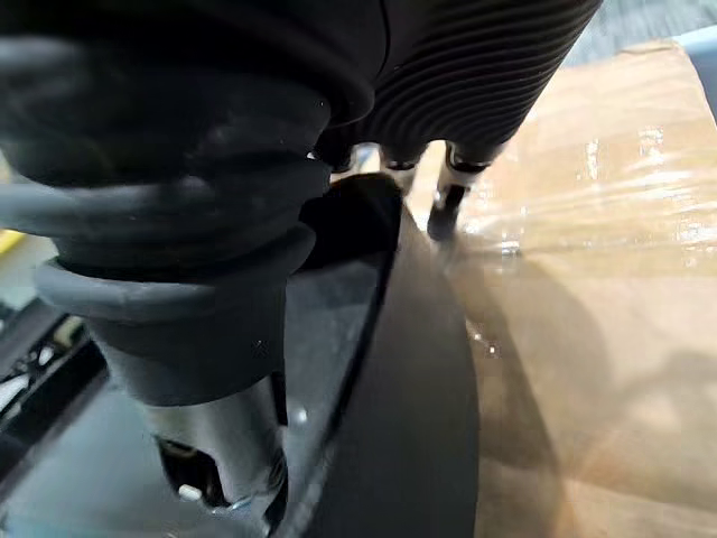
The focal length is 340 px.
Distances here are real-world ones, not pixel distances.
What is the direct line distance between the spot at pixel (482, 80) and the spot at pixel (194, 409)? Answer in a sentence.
The 3D distance between the spot at pixel (482, 80) and the spot at pixel (194, 409) comes to 8.9 centimeters.

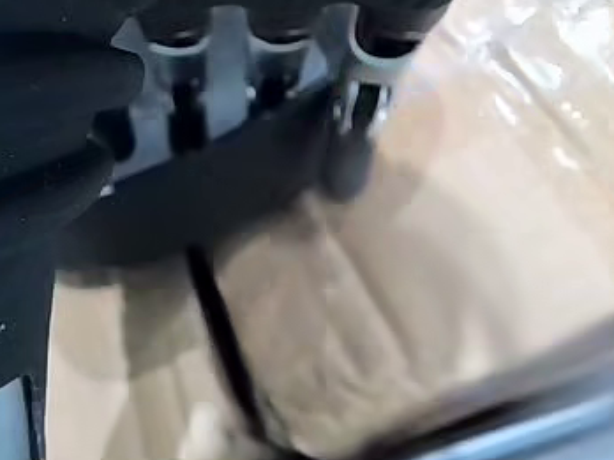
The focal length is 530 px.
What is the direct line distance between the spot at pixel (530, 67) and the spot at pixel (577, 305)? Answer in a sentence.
The 3D distance between the spot at pixel (530, 67) and the spot at pixel (577, 305) comes to 7.8 centimeters.

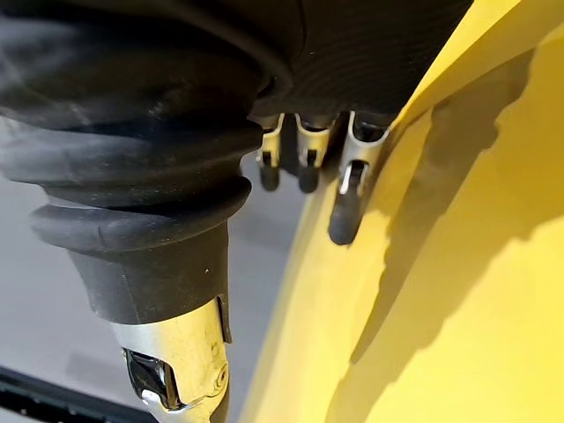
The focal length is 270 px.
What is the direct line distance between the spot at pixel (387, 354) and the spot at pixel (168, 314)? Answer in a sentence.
The 3D distance between the spot at pixel (387, 354) and the spot at pixel (168, 314) comes to 9.6 centimeters.

